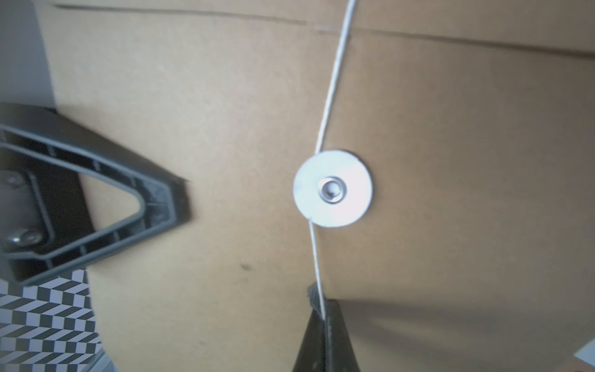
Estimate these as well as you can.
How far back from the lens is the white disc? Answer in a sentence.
That's 7.7 cm.

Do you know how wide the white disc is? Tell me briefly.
Maybe 2.9 cm.

